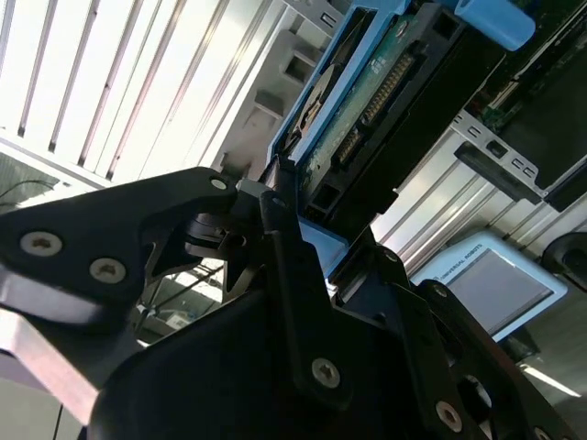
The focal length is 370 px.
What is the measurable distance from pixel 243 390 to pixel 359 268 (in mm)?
77

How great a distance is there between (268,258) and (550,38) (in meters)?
0.393

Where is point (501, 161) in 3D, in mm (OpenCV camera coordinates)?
(181, -49, 312)

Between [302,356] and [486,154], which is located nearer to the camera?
[302,356]

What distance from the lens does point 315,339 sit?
70mm

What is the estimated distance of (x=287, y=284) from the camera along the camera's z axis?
0.081m

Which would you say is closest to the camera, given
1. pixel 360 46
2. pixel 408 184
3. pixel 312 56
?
pixel 360 46

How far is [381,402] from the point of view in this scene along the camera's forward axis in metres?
0.073

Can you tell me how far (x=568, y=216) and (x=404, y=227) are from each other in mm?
249

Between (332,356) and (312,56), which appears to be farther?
(312,56)

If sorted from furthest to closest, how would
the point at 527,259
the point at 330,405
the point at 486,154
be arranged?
the point at 527,259 > the point at 486,154 > the point at 330,405

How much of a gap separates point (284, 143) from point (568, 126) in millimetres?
325

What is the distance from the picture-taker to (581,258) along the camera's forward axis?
55.8 centimetres

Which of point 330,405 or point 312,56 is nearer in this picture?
point 330,405

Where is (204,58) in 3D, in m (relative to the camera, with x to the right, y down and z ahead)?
(-0.104, -0.191, 0.432)

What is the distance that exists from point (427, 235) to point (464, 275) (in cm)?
8.5

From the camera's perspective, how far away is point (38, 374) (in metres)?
0.064

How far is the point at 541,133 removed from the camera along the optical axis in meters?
0.394

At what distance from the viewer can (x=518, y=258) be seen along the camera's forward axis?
21.55 inches

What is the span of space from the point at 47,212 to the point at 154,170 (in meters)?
0.467

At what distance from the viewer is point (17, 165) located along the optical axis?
4.638 feet

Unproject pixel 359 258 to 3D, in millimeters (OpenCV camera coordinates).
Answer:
(25, 15, 134)

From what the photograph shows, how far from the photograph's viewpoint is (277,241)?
0.093 m
